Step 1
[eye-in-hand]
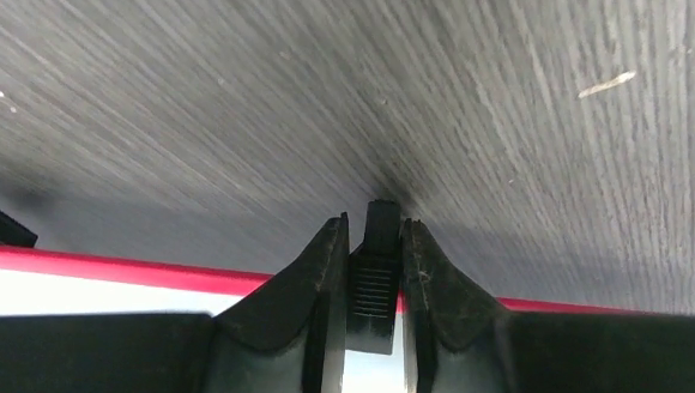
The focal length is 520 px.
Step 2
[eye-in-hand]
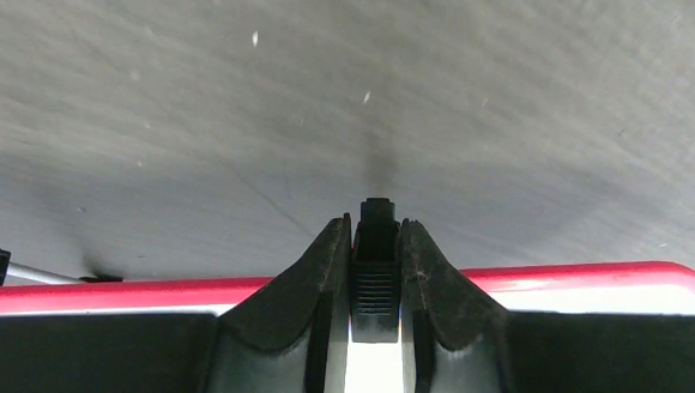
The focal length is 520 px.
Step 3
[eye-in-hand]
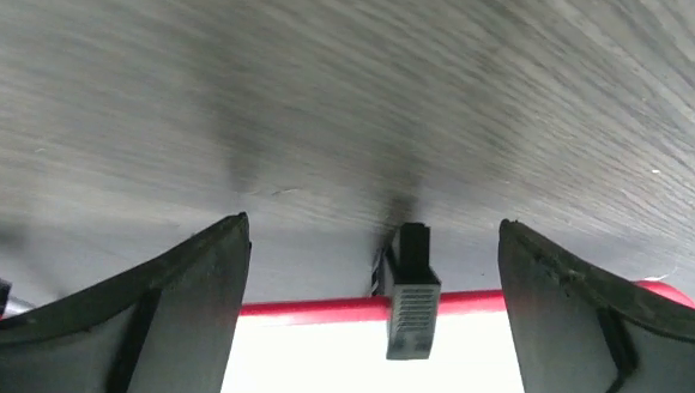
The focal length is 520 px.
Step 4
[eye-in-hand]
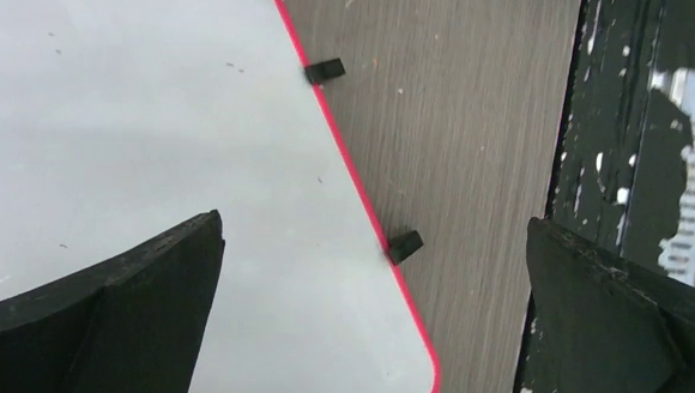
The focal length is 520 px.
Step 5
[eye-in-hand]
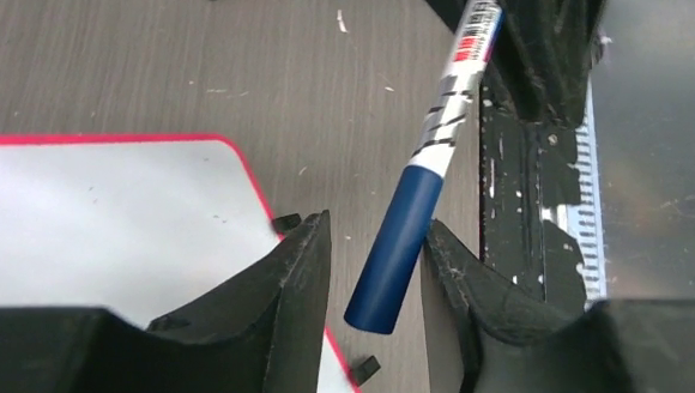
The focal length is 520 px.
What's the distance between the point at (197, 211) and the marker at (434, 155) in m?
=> About 0.290 m.
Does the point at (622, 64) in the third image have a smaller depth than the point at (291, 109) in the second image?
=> Yes.
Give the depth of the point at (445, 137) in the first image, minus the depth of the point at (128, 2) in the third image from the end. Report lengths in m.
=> 0.037 m.
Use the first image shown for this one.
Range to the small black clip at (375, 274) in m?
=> About 0.133 m.
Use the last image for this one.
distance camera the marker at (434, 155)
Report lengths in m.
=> About 0.133 m.
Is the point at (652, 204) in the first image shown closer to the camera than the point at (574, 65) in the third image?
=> No.
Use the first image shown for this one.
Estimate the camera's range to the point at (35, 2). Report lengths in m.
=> About 0.103 m.
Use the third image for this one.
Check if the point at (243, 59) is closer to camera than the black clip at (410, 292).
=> Yes.
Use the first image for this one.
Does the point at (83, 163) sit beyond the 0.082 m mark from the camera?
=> Yes.
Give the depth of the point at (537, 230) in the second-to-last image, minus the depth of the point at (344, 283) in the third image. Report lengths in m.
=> -0.099 m.
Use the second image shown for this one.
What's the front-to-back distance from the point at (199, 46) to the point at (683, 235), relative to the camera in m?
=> About 0.098 m.
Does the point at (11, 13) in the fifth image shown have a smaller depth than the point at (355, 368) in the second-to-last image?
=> No.
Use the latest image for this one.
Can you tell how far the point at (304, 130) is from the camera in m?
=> About 0.506 m.
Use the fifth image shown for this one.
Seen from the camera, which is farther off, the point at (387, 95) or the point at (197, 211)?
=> The point at (387, 95).
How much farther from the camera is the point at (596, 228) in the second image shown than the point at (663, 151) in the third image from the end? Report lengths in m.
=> 0.094 m.
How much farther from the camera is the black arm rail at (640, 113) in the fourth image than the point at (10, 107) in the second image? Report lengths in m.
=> 0.239 m.
